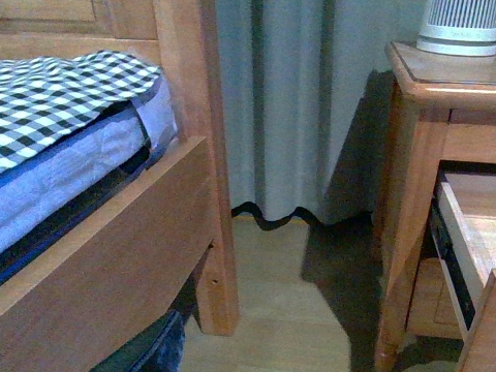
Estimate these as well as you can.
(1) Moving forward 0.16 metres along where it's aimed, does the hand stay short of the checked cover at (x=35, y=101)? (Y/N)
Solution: Y
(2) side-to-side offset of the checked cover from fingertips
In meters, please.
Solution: left by 0.246 metres
